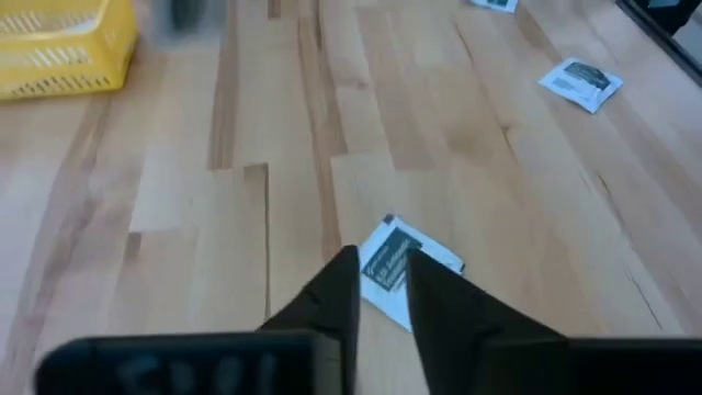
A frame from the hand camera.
Query: For my depth test, please say which of the point at [536, 96] and the point at [470, 172] is the farther object.
Result: the point at [536, 96]
Query: distance from camera to the point at [677, 104]? I need it in m.
Result: 0.284 m
Query: Work out which of the point at [576, 237] and the point at [466, 145] is closer to the camera.
Result: the point at [576, 237]
Query: Compute the depth of the point at [33, 244] in camera coordinates. I need it in m.
Result: 0.215 m
Query: Estimate the camera's range to the point at [488, 154]. I need it in m.
Result: 0.256 m
Query: Find the distance between the point at [470, 172] and the point at [576, 237]. I need it in m.
Result: 0.077 m
